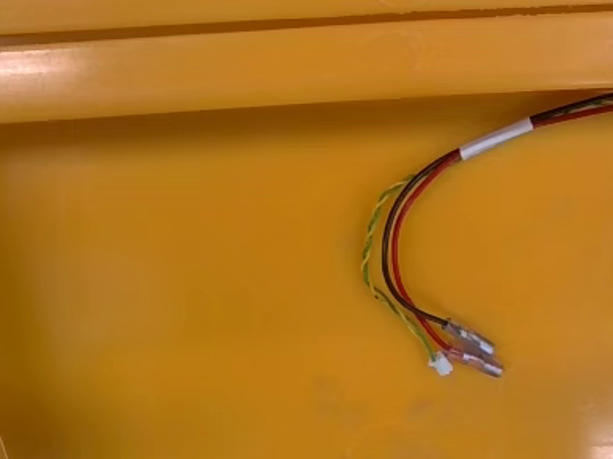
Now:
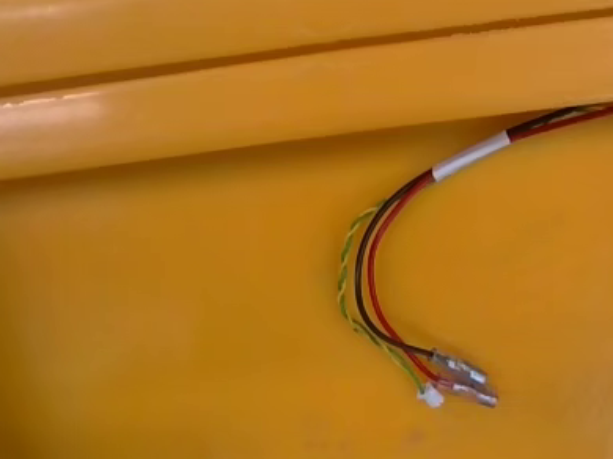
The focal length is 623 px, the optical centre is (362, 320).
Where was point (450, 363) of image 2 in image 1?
[462, 333]
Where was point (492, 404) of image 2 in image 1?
[498, 374]
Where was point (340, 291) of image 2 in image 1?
[364, 259]
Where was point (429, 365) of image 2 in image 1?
[443, 334]
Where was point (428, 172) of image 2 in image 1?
[455, 151]
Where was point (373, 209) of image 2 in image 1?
[401, 183]
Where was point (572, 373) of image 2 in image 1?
[571, 349]
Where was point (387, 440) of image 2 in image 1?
[396, 406]
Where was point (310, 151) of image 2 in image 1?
[348, 125]
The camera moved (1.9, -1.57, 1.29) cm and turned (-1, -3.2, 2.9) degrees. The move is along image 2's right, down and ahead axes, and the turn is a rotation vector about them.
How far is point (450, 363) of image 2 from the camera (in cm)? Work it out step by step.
In image 1: (462, 333)
Lens distortion: small
With the camera's turn undone = (462, 333) rotated by (1, 3.2, -2.9) degrees = (498, 316)
Shift in x = 498 - 450 = 48 px
Pixels from centre = 498 - 362 = 136 px
Depth = (focal length × move right - pixels from centre × move ahead) / shift = (623 × 1.9 - 136 × 1.29) / 48 = (1183.7 - 175.44) / 48 = 1008.26 / 48 = 21.0 cm
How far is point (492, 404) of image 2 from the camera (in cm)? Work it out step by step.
In image 1: (498, 374)
Lens distortion: small
With the camera's turn undone = (498, 374) rotated by (1, 3.2, -2.9) degrees = (537, 356)
Shift in y = 356 - 404 = -48 px
Pixels from centre = 356 - 320 = 36 px
Depth = (focal length × move down - pixels from centre × move ahead) / shift = (623 × (-1.57) - 36 × 1.29) / (-48) = (-978.11 - 46.44) / (-48) = -1024.55 / (-48) = 21.3 cm
